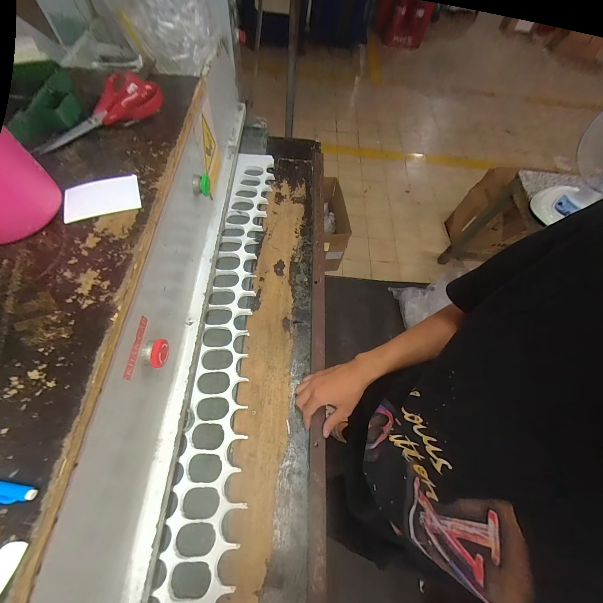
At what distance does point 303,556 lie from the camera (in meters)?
0.448

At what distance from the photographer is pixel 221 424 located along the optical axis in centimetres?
50.2

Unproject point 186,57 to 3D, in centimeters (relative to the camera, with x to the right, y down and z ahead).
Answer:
(-23.6, -50.0, 56.1)

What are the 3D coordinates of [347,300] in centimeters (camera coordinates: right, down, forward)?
(27.7, -0.6, 165.8)

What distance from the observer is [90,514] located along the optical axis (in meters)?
0.412

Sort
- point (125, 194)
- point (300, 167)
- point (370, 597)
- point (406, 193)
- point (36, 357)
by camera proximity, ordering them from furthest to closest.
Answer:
1. point (406, 193)
2. point (370, 597)
3. point (300, 167)
4. point (125, 194)
5. point (36, 357)

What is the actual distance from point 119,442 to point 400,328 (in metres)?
1.432

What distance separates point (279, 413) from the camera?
21.01 inches

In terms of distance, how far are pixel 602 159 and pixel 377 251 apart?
111.0 cm

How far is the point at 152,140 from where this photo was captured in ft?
1.397

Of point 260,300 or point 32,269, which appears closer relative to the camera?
point 32,269

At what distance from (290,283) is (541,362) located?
1.550 ft

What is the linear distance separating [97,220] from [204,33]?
0.486 m

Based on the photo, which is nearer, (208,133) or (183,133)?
(183,133)

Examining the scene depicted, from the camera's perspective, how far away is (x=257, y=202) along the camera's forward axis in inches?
29.21

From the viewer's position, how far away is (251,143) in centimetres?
87.0

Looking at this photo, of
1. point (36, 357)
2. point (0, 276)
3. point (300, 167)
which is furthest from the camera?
point (300, 167)

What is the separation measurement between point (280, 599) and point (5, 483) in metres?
0.425

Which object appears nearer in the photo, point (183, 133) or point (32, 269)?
point (32, 269)

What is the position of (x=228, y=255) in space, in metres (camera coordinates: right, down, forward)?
(-0.173, -0.109, 0.651)

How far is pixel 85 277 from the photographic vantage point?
31.3 centimetres

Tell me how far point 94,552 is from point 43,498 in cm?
28.8

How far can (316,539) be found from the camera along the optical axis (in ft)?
1.417
